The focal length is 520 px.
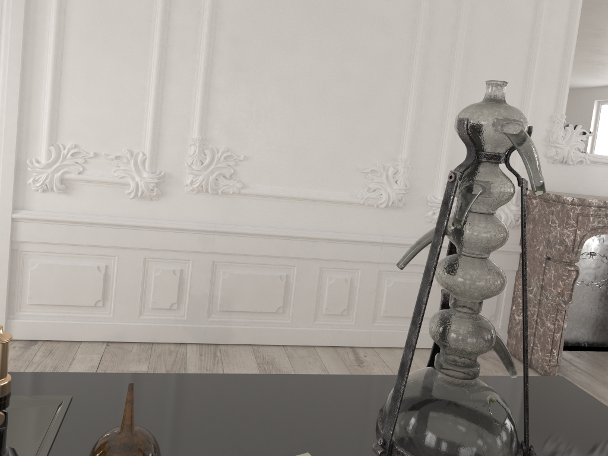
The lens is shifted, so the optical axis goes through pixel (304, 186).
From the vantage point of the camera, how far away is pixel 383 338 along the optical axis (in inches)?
148

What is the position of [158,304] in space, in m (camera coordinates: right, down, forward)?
(-0.94, 0.76, 3.39)

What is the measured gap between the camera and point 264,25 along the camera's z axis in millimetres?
3365

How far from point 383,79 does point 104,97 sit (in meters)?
1.81

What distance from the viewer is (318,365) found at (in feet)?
11.0

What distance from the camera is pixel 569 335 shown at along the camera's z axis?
4257mm

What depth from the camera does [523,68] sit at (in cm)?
379

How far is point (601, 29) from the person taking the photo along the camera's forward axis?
3898 mm

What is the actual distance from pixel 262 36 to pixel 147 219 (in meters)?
1.38

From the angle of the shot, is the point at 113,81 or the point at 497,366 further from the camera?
the point at 497,366

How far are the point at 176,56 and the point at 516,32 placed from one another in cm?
238

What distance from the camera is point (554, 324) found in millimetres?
3561

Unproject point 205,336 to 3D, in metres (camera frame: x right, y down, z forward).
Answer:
(-0.66, 1.00, 3.48)

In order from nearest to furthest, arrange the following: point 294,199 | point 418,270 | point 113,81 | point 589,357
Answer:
point 113,81 → point 294,199 → point 418,270 → point 589,357

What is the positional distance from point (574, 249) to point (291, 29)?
7.78 feet

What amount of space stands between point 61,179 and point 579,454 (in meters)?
3.01

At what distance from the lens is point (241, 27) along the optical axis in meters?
3.33

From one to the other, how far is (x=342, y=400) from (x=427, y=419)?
0.38 meters

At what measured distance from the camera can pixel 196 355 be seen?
3.30m

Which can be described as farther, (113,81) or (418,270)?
(418,270)

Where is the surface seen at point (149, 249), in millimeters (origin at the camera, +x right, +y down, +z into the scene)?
(-985, 407, 3355)

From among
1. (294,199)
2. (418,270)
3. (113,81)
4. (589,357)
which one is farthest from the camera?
(589,357)

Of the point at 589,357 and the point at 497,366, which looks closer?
the point at 497,366
